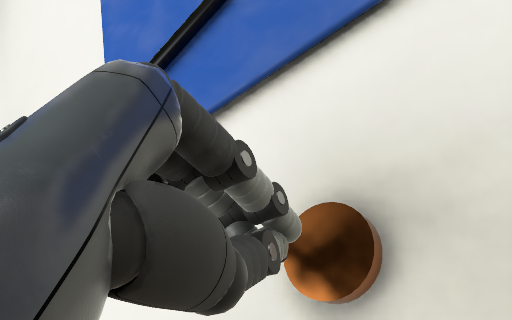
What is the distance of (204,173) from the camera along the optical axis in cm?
16.5

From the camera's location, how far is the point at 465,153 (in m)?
0.210

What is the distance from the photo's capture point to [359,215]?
21.6cm

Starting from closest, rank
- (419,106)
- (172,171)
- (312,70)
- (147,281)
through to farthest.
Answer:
(147,281) → (172,171) → (419,106) → (312,70)

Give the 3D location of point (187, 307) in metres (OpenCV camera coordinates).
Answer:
(-0.018, 0.039, 0.119)

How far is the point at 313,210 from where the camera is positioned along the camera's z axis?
0.230 meters

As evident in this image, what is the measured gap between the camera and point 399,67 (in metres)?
0.246

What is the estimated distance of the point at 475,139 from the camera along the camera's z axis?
0.209 meters

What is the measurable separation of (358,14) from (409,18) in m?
0.029

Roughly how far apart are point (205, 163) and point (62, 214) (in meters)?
0.079

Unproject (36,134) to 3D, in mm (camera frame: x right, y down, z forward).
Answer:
(-46, -5, 96)

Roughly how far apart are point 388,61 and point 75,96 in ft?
0.612

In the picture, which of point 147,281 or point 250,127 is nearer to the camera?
point 147,281

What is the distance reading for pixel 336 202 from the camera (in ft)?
0.738

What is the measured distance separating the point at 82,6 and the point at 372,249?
434 mm

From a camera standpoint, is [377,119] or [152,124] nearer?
[152,124]

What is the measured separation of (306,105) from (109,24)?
0.245 meters

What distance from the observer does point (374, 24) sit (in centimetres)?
26.6

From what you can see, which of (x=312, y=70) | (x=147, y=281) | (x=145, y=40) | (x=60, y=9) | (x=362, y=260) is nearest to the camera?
(x=147, y=281)

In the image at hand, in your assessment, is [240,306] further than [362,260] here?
Yes

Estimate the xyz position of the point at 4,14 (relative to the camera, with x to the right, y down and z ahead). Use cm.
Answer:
(-34.9, -20.2, 62.9)

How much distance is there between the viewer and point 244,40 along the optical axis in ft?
1.013

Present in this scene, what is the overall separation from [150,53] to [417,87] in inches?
8.66
